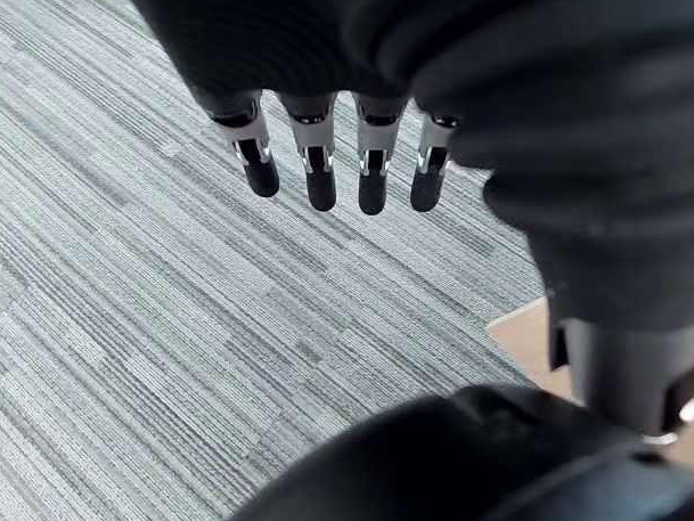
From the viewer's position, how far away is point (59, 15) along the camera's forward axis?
832 mm

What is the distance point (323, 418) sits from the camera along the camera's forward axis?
52.4 centimetres

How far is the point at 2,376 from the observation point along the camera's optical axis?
551mm

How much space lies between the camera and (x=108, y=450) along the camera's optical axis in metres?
0.513

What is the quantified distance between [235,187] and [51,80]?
48.6 centimetres

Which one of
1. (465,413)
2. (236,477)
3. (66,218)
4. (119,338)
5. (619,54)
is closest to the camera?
(619,54)

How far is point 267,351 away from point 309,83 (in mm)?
538

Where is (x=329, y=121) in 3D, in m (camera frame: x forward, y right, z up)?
(0.129, -0.006, 0.051)

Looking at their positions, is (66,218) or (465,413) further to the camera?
(66,218)

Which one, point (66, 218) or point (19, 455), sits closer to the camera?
point (19, 455)

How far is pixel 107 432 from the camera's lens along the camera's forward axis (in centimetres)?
52.2

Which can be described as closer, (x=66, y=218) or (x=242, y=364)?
(x=242, y=364)

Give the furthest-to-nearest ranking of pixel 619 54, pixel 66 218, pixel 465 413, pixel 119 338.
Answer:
1. pixel 66 218
2. pixel 119 338
3. pixel 465 413
4. pixel 619 54

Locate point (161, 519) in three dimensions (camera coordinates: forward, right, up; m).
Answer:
(0.482, -0.258, -0.360)

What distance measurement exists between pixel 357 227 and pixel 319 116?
52.7 centimetres

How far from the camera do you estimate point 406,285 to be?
59.5 centimetres

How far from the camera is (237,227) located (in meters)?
0.639

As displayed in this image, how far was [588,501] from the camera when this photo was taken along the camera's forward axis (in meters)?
0.046

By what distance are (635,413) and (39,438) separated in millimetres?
722

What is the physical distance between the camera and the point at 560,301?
0.064 metres

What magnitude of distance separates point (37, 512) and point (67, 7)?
3.375ft

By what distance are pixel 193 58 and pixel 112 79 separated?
0.906 meters

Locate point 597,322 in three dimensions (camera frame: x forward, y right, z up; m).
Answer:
(0.061, 0.045, -0.011)
